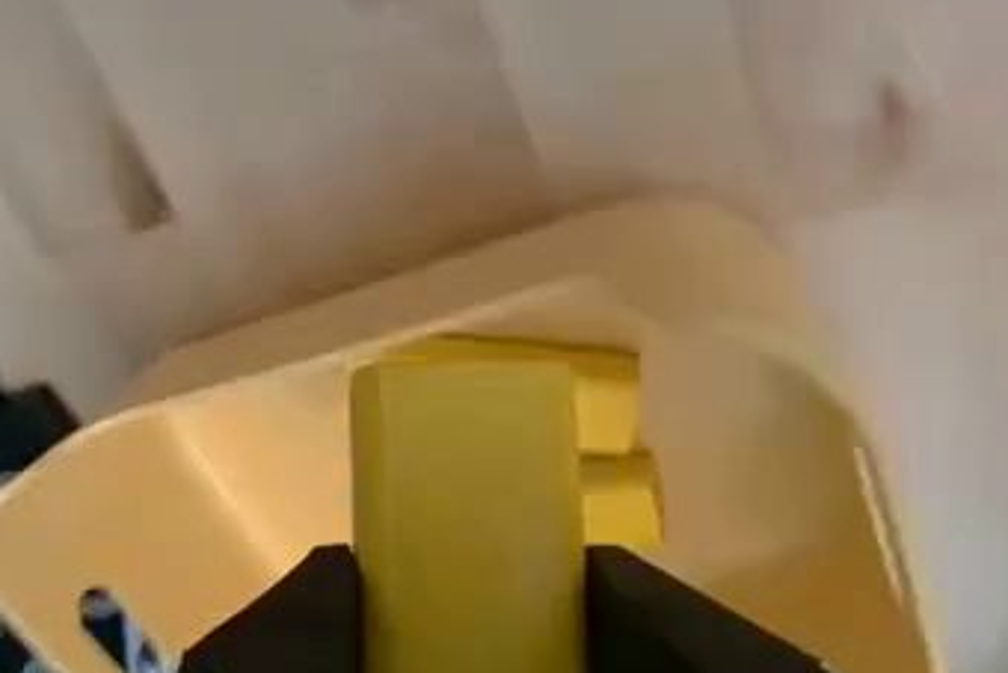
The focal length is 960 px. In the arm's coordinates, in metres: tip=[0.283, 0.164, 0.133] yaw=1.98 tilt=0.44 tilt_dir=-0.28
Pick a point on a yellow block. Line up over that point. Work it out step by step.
Yellow block: at (463, 520)
Spot straight below the gripper: (479, 579)
Gap right in the picture ≈ -0.002 m
Gap up in the picture ≈ 0.014 m
Picture right, in the arm's axes = (cos(yaw), sin(yaw)) = (cos(1.98), sin(1.98)) = (-0.398, 0.917)
Picture up, in the arm's axes = (-sin(yaw), cos(yaw)) = (-0.917, -0.398)
Move = gap right × picture right + gap up × picture up = -0.002 × (-0.398, 0.917) + 0.014 × (-0.917, -0.398) = (-0.012, -0.007) m
New position = tip + move = (0.283, 0.164) + (-0.012, -0.007) = (0.271, 0.157) m
Distance to move = √((-0.012)² + (-0.007)²) = 0.014 m
Lined up before the move (within 0.02 m)? 0.014 < 0.02, so yes
